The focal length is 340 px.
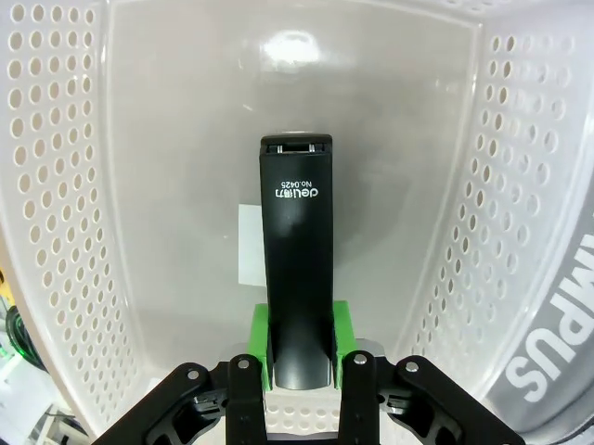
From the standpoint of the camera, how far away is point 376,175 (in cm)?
16.0

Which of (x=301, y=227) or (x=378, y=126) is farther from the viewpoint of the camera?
(x=378, y=126)

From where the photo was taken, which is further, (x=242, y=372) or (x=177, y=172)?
(x=177, y=172)

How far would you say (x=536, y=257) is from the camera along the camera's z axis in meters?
0.099

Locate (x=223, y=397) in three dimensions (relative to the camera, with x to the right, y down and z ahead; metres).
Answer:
(-0.023, 0.053, 0.094)

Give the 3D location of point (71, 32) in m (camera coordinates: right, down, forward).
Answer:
(-0.103, -0.088, 0.109)

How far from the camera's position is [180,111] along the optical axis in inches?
5.94

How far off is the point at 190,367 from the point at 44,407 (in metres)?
0.573

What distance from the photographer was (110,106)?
150 mm

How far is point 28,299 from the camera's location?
0.382ft

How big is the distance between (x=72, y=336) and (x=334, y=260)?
152 mm

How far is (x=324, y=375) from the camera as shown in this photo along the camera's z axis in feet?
0.452

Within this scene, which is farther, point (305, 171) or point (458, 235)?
point (458, 235)

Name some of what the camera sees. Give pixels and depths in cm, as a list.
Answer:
- pouch (557,344): 15.6 cm

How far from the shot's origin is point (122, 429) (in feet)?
0.229

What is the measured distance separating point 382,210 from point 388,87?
6.1 cm

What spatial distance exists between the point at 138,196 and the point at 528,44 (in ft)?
0.659

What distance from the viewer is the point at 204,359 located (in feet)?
0.731
